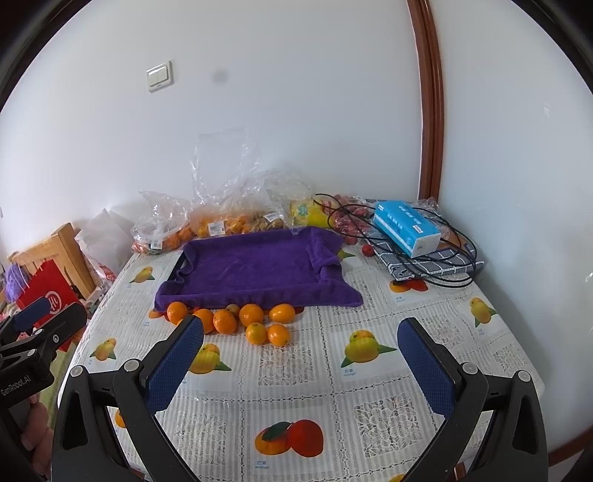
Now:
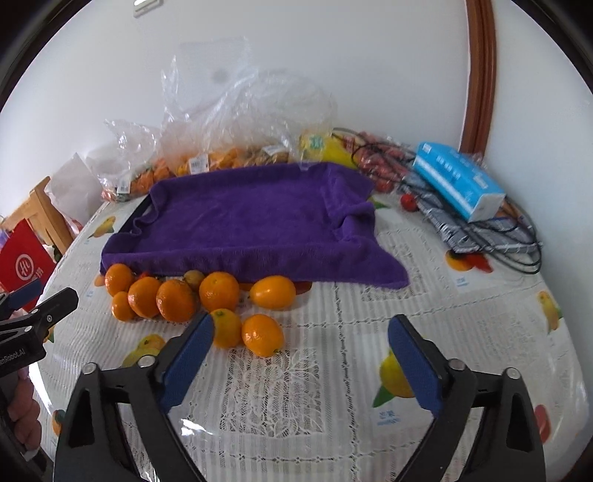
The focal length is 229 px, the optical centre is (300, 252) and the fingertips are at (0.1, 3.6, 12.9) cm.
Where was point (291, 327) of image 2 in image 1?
[294, 331]
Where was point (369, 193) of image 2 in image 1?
[340, 247]
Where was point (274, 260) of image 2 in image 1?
[281, 295]
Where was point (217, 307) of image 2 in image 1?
[252, 322]
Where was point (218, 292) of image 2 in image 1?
[251, 315]
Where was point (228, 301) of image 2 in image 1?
[257, 319]
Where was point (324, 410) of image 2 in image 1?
[314, 370]
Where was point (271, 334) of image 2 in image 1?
[283, 334]
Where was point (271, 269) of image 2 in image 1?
[280, 300]
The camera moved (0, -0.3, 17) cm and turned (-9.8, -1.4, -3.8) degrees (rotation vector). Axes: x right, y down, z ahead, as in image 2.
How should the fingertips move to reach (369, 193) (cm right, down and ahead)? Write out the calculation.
Same point in image 1: (340, 247)
Lens distortion: too large to triangulate
Depth ~ 32.9 cm
Right of the camera ~ 10.5 cm
Down from the camera ~ -8.9 cm
From the fingertips = (right, down, depth) - fingertips = (10.5, -8.9, 32.9) - (0.1, 3.6, 12.9) = (10.4, -12.5, 20.0) cm
Between the fingers? no
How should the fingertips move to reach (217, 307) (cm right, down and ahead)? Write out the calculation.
Same point in image 1: (252, 322)
Lens distortion: small
Corrected for the turn = (252, 322) rotated by (9.8, 1.4, 3.8) degrees = (256, 278)
Disparity in x = 256 - 217 = 39 px
Pixels from centre = 256 - 300 = -44 px
Depth = (focal length * move right - pixels from centre * move ahead) / disparity = (229 * 0 - (-44) * 17) / 39 = (0 - (-748)) / 39 = 748 / 39 = 19.2 cm
Right of the camera ~ -7.5 cm
Down from the camera ~ 5.0 cm
From the fingertips = (right, down, depth) - fingertips = (-7.5, 5.0, 19.2) - (0.1, 3.6, 12.9) = (-7.6, 1.4, 6.3) cm
Between the fingers? no
